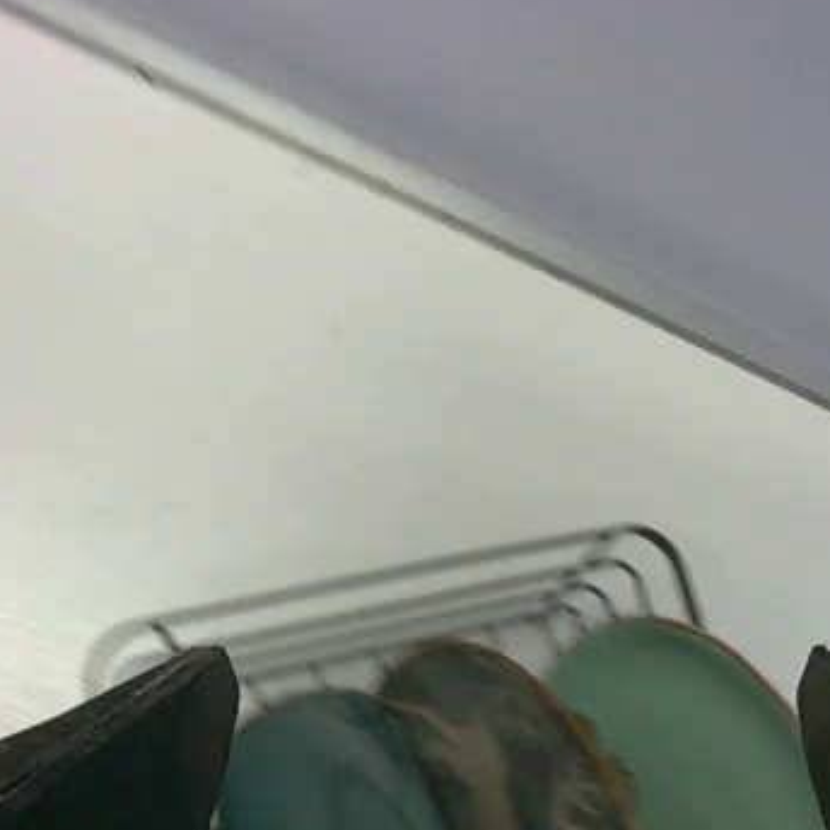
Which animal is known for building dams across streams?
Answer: The beaver
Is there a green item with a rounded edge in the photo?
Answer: Yes, there is.
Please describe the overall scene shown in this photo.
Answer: A wire rack stands on a pale surface and holds several rounded, dish-like items, including a plain green one and one with a mottled brown pattern. Dark gripper fingers appear at the lower left and right edges. A greyish-purple area lies beyond a diagonal edge at the upper right.
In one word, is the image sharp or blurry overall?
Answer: Blurry
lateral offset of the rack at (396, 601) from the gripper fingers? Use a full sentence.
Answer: With respect to the gripper tips, the lateral displacement of the rack at (396, 601) is 0.06 metres left.
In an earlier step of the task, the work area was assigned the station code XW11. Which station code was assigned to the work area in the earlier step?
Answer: The work area was assigned the station code XW11.
